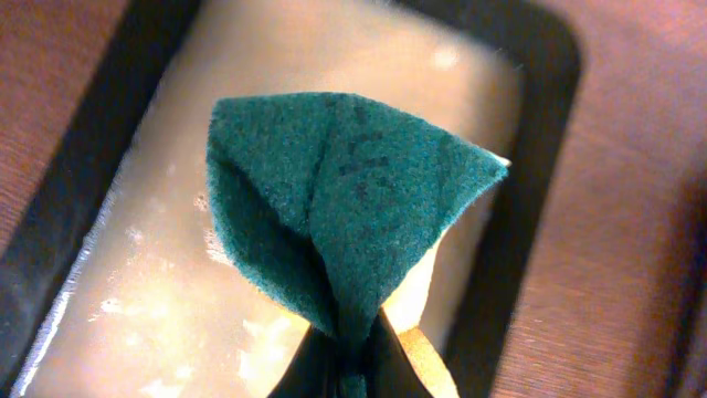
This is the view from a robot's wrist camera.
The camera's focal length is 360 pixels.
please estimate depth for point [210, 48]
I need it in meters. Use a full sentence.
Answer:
The depth of point [210, 48] is 0.177 m.
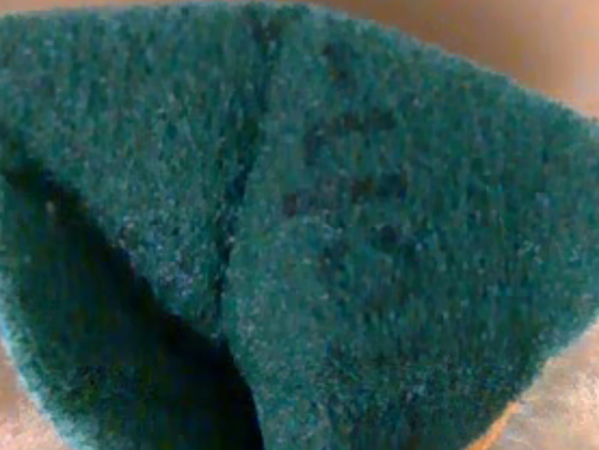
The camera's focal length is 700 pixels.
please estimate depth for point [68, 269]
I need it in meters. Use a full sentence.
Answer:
The depth of point [68, 269] is 0.070 m.
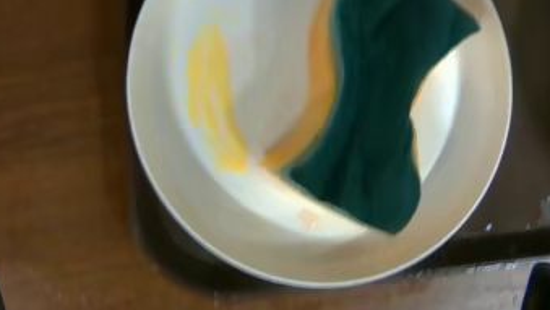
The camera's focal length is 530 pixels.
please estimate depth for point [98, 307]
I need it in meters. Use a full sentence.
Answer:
The depth of point [98, 307] is 0.254 m.
